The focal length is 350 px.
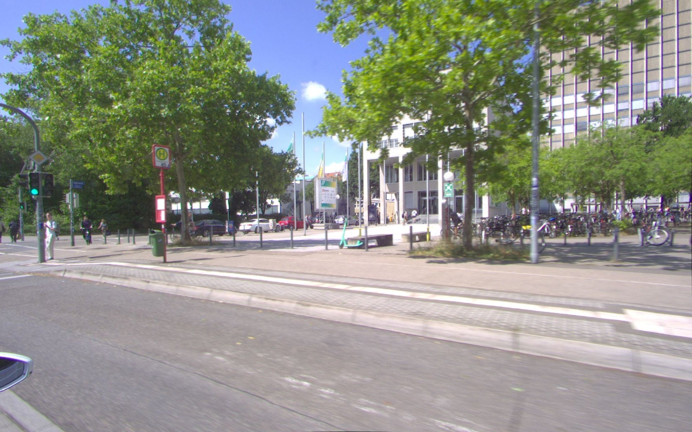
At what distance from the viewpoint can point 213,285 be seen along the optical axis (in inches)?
262

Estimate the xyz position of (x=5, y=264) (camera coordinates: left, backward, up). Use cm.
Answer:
(1237, -1284, -147)

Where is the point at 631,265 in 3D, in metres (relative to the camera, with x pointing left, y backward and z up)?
(-6.62, -8.22, -0.95)

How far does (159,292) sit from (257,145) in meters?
11.6

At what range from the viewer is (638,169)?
671 inches

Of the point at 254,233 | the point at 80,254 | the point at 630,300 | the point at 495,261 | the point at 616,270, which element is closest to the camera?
the point at 630,300

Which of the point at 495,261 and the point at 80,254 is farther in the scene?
the point at 80,254

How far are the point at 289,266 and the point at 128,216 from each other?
123ft

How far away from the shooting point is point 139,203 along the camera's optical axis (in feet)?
125

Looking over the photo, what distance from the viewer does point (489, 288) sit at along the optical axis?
19.5 ft

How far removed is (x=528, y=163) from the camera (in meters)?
19.3

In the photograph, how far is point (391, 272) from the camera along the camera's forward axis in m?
7.68

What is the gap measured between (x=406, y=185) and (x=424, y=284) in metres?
48.3

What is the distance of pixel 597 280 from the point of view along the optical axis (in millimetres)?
6391

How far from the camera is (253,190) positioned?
192 ft

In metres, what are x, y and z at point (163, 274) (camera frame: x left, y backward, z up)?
(4.23, -8.20, -1.15)

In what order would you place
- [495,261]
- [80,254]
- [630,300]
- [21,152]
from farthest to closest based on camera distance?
[21,152] → [80,254] → [495,261] → [630,300]

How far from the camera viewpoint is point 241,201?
56.3 meters

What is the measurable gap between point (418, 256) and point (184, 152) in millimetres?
12831

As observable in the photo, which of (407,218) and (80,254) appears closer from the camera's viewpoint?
(80,254)

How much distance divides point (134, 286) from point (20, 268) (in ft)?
24.5

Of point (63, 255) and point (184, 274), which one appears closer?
point (184, 274)

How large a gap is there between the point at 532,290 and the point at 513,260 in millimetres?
3475
